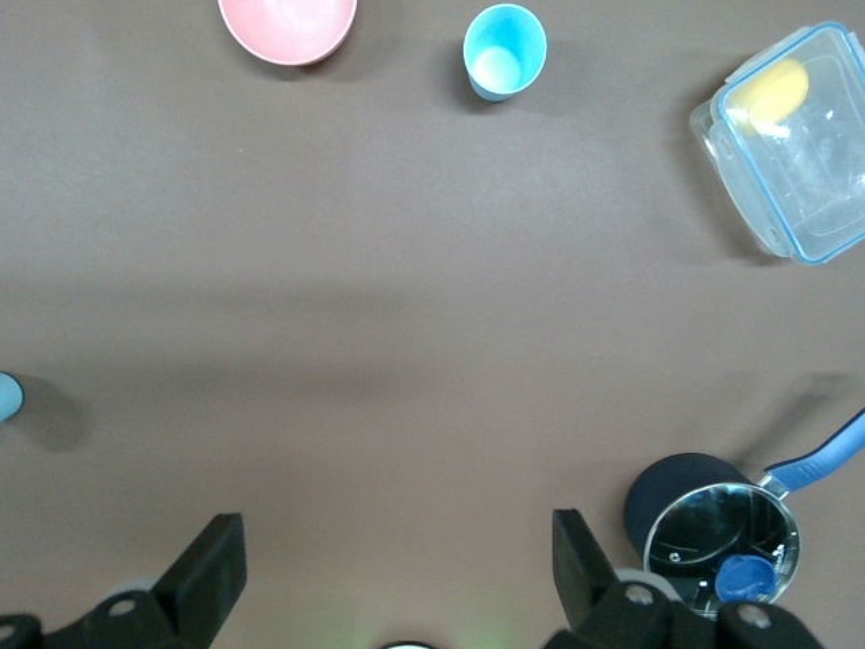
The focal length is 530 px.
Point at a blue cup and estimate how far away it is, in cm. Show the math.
Location: (10, 391)
Endpoints: (11, 376), (11, 415)
Apparent span = 415 - 376 = 39 px
True span ~ 4.6 cm
Distance from the camera = focal length * true span / apparent span = 530 * 4.6 / 39 = 62.5 cm
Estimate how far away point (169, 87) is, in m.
0.559
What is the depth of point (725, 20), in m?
0.539
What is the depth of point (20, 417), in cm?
63.6
